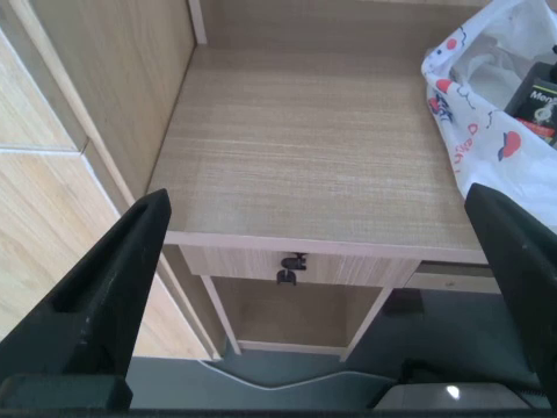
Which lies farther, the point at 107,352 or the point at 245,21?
the point at 245,21

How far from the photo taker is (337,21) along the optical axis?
1.985 ft

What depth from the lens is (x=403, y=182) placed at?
0.426 metres

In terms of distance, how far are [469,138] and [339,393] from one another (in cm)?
76.9

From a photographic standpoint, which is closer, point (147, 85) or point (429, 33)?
point (147, 85)

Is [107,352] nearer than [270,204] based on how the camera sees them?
Yes

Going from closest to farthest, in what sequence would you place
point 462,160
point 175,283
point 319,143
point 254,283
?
point 462,160 → point 319,143 → point 175,283 → point 254,283

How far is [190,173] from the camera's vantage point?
0.427 m

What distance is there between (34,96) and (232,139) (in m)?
0.228

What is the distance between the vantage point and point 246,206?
1.324 ft

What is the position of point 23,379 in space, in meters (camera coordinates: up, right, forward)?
(-0.030, -0.044, 0.065)

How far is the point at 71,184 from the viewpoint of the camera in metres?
0.339

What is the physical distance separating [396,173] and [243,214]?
7.10 inches

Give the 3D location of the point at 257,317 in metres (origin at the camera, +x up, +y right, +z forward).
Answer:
(-0.266, -0.051, 0.925)

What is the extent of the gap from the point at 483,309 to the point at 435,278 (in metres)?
0.724

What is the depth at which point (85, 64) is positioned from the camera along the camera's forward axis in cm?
28.7

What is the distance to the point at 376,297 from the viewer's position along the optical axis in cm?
59.9

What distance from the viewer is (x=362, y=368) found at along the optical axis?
97.5 cm

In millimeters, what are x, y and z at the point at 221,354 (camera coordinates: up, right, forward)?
(-366, -143, 948)

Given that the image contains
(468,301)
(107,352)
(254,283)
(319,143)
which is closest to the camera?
(107,352)

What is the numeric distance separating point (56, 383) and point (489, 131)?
1.320ft

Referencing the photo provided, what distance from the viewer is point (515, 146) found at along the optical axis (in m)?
0.333

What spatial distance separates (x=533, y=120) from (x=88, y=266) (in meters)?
0.467
